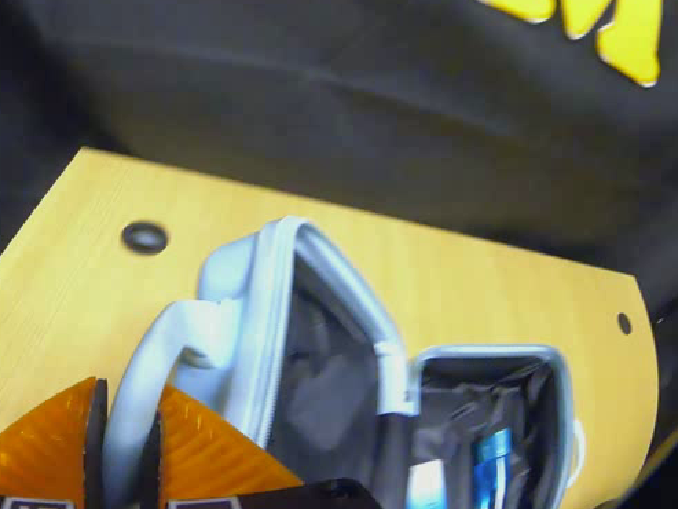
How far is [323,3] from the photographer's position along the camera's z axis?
394 mm

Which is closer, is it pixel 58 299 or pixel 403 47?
pixel 58 299

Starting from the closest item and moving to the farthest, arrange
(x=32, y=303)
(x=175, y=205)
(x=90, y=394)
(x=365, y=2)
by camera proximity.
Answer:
1. (x=90, y=394)
2. (x=32, y=303)
3. (x=365, y=2)
4. (x=175, y=205)

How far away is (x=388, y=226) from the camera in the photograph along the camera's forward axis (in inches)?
23.73

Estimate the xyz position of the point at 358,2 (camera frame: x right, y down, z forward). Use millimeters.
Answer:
(49, -288, 397)

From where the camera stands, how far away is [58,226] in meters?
0.40

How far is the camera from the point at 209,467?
8.7 cm

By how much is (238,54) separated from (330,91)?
0.12m

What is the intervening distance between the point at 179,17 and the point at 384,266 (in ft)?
1.32

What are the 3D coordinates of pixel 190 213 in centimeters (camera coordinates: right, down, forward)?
(-17.5, -5.4, 49.3)

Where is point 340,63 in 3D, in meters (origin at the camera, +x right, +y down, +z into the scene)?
(0.017, -0.231, 0.449)

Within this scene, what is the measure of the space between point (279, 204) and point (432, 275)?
0.23 m

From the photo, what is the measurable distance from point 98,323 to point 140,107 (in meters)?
0.30

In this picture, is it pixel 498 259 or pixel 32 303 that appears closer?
pixel 32 303

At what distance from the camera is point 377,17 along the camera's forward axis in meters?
0.41

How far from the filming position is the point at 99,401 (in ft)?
0.34

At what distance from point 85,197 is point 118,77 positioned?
173mm

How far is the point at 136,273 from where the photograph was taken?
1.349 feet

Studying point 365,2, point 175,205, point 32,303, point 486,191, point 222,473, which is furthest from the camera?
point 486,191

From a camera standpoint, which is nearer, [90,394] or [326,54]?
[90,394]

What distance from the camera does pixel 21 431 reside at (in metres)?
0.08

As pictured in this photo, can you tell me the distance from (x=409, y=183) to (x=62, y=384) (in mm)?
485

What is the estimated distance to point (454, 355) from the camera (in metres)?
0.39
